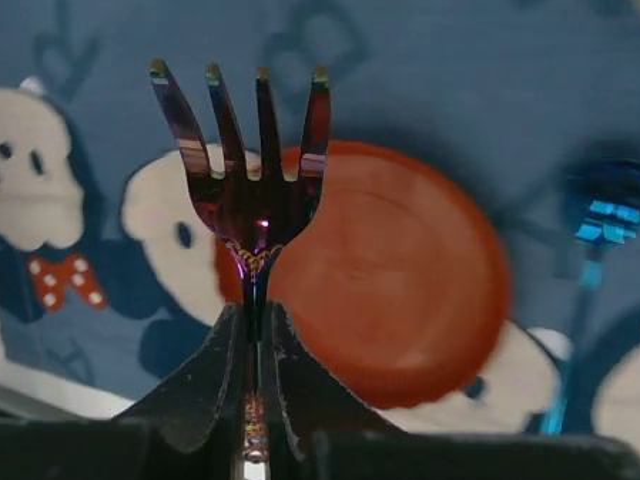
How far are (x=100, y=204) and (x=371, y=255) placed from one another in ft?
0.65

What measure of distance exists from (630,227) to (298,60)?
0.581 feet

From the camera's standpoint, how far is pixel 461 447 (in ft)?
0.11

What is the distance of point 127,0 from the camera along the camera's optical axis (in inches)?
12.41

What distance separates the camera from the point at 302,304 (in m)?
0.36

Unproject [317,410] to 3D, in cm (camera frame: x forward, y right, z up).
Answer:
(7.8, -0.1, -2.4)

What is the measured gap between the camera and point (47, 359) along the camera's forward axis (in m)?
0.49

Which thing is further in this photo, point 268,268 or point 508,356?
point 508,356

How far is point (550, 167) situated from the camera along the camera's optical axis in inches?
10.89

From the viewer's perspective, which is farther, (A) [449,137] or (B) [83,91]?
(B) [83,91]

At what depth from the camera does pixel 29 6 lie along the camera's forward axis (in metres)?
0.34

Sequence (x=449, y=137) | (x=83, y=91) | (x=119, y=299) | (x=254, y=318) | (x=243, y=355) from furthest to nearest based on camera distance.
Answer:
1. (x=119, y=299)
2. (x=83, y=91)
3. (x=449, y=137)
4. (x=254, y=318)
5. (x=243, y=355)

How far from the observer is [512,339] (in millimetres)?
322

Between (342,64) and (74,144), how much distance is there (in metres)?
0.20

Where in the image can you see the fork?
[243, 163]

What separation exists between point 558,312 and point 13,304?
43.2 cm

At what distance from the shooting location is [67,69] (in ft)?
1.15

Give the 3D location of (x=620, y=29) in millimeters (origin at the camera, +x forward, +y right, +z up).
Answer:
(244, 127, 89)
